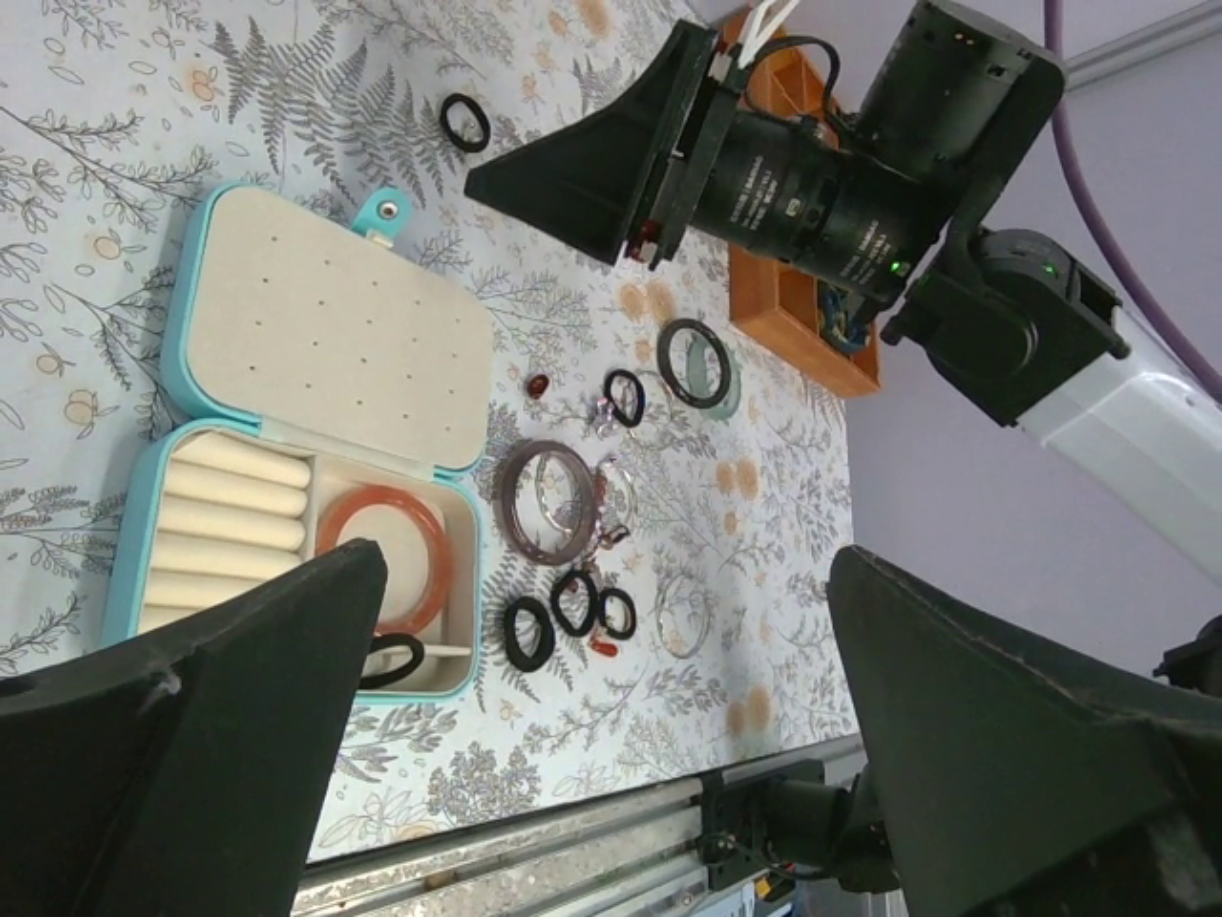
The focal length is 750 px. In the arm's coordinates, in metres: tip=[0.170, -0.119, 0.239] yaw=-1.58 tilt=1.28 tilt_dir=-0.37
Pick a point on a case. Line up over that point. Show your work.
Case: pixel (329, 363)
Going straight down, the gripper lands at: (159, 604)
Gap right in the picture: about 0.047 m
Gap up in the picture: about 0.109 m
Picture right, in the arm's axes = (cos(yaw), sin(yaw)) = (cos(-1.58), sin(-1.58)) = (-0.009, -1.000)
Picture up, in the arm's axes = (-sin(yaw), cos(yaw)) = (1.000, -0.009)
Move = gap right * picture right + gap up * picture up = 0.047 * (-0.009, -1.000) + 0.109 * (1.000, -0.009) = (0.109, -0.048) m
Goal = tip + move = (0.170, -0.119) + (0.109, -0.048) = (0.279, -0.167) m
Length of the move = sqrt(0.109^2 + (-0.048)^2) = 0.119 m
Lined up to begin with (within 0.02 m)? 0.119 >= 0.02, so no
